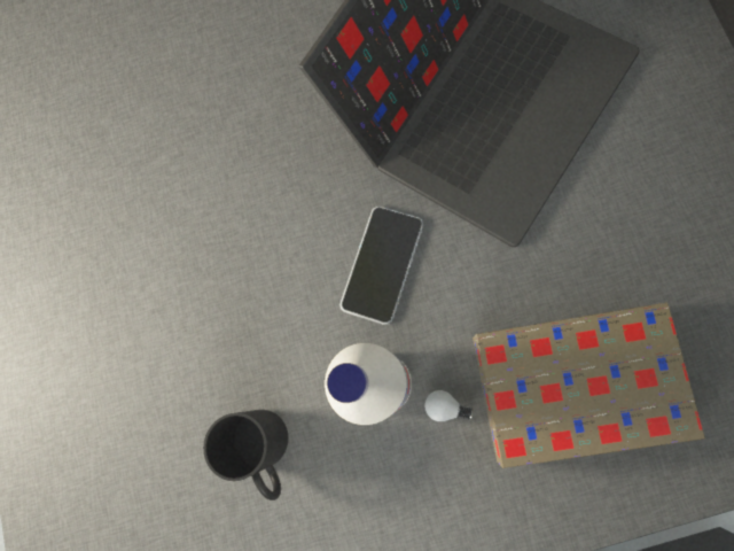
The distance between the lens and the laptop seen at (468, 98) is 751 millimeters.
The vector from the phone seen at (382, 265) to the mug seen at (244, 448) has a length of 293 millimeters.
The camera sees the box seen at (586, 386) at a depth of 619 millimeters.
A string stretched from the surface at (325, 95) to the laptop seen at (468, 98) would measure 228 millimeters.
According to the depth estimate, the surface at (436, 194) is 731 millimeters from the camera.
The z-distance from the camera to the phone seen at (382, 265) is 724 millimeters.
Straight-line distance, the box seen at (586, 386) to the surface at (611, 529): 177 millimeters.
